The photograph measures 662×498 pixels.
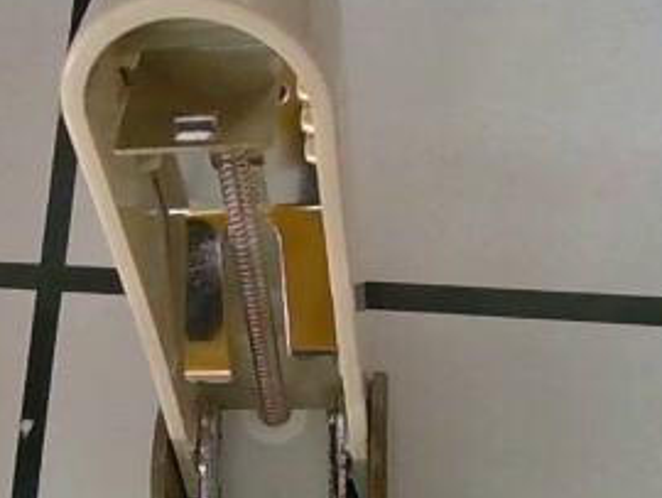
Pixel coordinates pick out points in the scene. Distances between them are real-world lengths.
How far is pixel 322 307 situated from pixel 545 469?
0.165 ft

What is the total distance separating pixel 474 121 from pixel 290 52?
0.240ft

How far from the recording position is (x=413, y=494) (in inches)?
5.09

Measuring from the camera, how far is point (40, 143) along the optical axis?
0.147 meters

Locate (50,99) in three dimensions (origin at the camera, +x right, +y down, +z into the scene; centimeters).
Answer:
(-4.3, -2.3, 14.8)

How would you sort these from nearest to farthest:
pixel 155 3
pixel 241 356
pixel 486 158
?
pixel 155 3 → pixel 241 356 → pixel 486 158

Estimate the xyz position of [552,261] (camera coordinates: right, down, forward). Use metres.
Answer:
(0.030, 0.002, 0.135)

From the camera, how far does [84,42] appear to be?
7.4 centimetres

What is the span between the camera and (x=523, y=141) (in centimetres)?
14.0

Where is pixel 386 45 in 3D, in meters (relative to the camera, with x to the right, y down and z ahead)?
(0.008, -0.030, 0.145)

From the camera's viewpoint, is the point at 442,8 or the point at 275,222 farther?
the point at 442,8

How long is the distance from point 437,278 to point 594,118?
0.031 m

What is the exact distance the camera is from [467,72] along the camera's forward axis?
143mm

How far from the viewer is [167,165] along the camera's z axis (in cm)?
8.5

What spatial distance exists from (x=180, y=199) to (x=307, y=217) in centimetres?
1.2

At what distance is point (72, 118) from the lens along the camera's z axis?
77 mm

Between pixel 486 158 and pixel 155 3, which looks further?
pixel 486 158

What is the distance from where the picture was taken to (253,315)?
0.325 ft

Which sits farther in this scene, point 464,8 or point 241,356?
point 464,8

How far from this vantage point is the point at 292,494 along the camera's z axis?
0.108 metres

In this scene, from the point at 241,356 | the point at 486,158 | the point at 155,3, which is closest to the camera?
the point at 155,3
